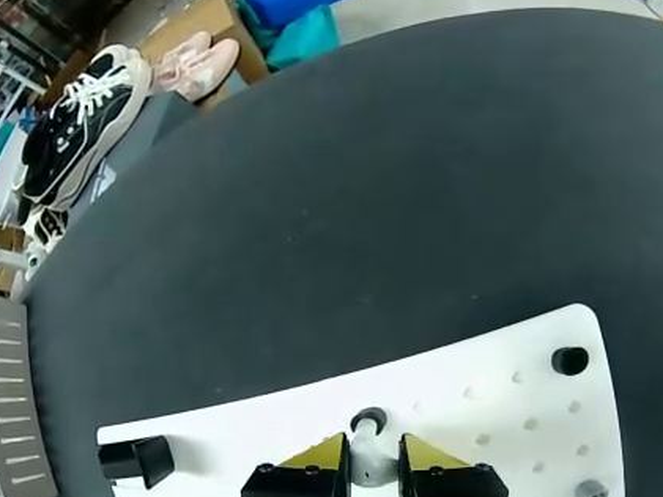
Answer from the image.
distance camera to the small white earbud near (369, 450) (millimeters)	81
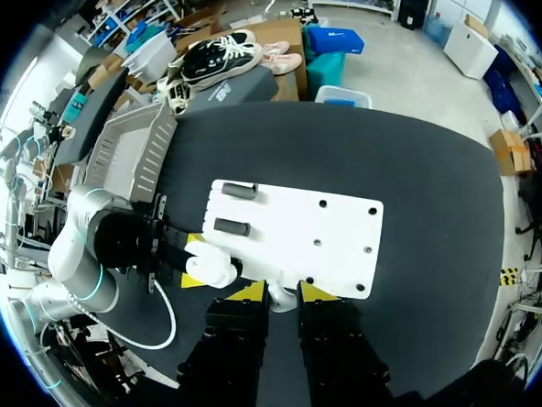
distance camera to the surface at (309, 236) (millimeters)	290
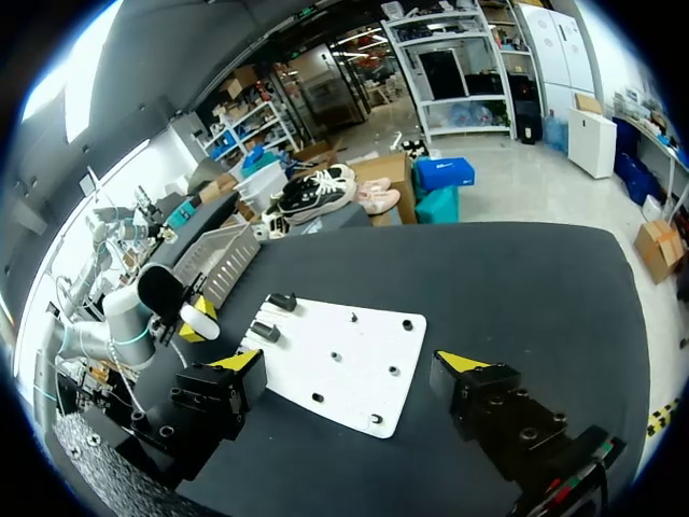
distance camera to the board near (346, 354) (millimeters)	283
